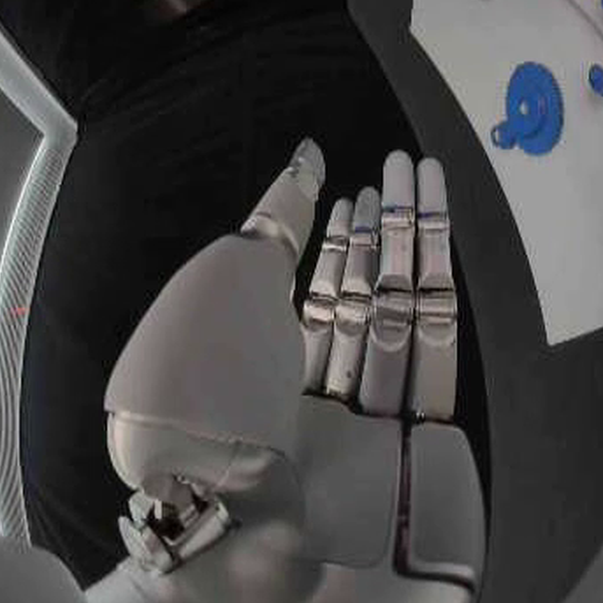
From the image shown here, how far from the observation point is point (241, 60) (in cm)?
78.4

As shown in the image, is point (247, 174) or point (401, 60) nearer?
point (401, 60)

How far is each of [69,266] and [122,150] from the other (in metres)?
0.594

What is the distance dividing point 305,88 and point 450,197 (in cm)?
64.7

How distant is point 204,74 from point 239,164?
1.675ft

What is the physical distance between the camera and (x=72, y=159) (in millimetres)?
1045

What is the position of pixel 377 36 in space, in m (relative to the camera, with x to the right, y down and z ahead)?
(0.177, -0.437, 0.366)

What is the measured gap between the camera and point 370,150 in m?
0.633

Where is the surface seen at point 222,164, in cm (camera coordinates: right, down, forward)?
(-27.3, -38.0, 74.4)

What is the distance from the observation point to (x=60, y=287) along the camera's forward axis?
2.967 feet

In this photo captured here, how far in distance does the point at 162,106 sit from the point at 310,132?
786 mm

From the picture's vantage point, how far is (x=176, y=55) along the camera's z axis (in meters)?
0.831

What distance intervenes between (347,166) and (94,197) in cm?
126.6

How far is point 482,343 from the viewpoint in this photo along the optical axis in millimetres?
301

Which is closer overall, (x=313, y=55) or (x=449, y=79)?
(x=449, y=79)

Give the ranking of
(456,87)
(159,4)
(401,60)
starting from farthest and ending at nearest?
(159,4)
(401,60)
(456,87)

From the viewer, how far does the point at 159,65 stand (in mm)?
858

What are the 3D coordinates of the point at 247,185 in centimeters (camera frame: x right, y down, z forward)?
(-17.2, -29.6, 71.2)

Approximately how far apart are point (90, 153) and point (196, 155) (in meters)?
0.954

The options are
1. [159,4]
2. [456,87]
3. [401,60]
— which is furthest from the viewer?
[159,4]

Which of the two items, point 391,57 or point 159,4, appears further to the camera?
point 159,4

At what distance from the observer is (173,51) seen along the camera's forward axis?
2.663ft

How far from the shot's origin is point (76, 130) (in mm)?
1055
